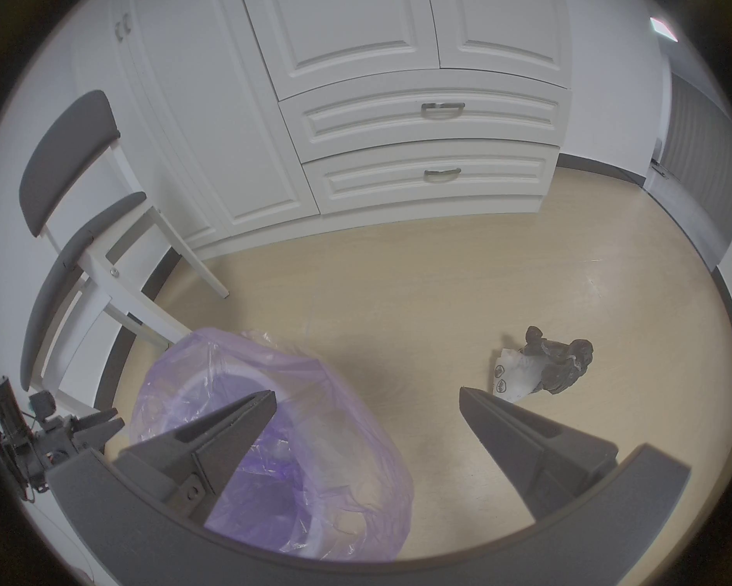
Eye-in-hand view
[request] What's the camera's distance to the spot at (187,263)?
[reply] I'd estimate 86.7cm.
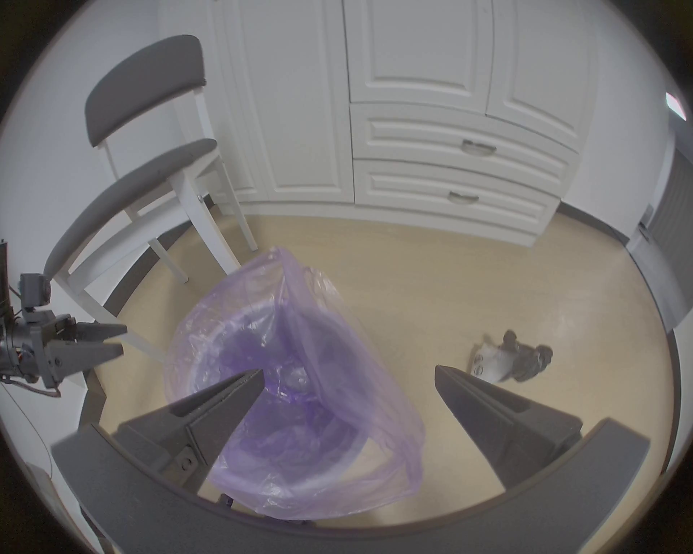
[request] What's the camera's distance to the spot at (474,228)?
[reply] I'd estimate 64.9cm.
